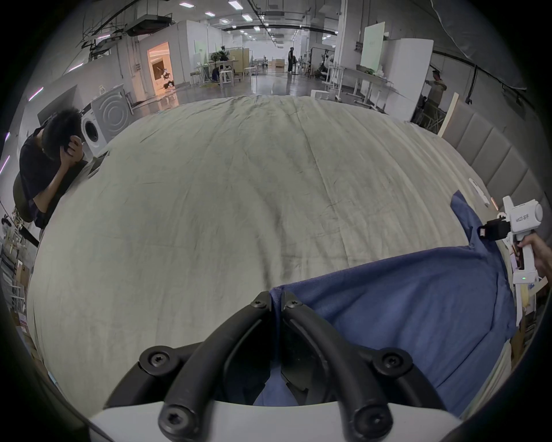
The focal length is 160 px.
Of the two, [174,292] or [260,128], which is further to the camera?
[260,128]

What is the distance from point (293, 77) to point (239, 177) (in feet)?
19.554

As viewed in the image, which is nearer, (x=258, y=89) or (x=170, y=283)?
(x=170, y=283)

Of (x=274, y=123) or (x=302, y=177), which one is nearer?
(x=302, y=177)

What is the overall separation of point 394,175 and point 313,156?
0.572 ft

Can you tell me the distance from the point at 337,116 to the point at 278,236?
0.507 m

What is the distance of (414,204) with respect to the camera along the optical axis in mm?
228

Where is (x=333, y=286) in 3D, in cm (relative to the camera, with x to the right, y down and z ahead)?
(5.1, 5.7, 13.2)

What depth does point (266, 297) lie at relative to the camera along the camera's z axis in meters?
0.097

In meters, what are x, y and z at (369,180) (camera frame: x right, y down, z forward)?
(0.162, -0.072, 0.252)

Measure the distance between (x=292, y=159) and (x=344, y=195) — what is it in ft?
0.365

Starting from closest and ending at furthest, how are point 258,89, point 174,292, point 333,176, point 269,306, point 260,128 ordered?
1. point 269,306
2. point 174,292
3. point 333,176
4. point 260,128
5. point 258,89

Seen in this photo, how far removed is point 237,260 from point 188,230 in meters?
0.077

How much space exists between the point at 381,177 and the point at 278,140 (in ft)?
0.719

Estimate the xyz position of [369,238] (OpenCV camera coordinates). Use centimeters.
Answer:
(11.8, 2.1, 18.5)

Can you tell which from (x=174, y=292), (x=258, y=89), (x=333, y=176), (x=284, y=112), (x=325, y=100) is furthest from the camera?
(x=258, y=89)

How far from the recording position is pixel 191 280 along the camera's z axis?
0.487ft

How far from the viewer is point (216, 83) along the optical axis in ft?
11.041

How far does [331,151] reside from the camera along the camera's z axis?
11.80 inches

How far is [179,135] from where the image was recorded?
35.0cm

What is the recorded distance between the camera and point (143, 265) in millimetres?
152

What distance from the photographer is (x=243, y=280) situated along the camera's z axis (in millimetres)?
153

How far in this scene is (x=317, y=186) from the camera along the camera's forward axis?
234 millimetres
